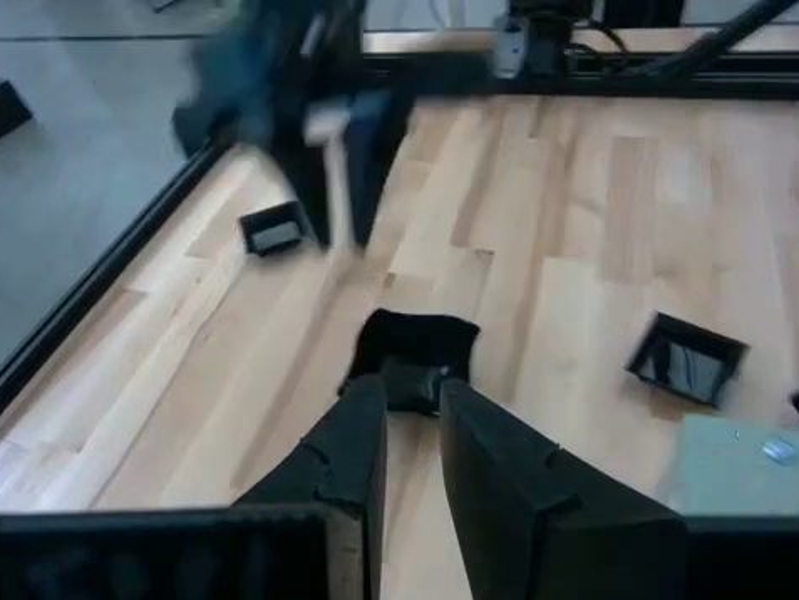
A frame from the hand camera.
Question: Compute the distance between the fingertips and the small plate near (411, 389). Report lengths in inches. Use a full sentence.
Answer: The straight-line distance between the gripper tips and the small plate near (411, 389) is 11.5 inches.

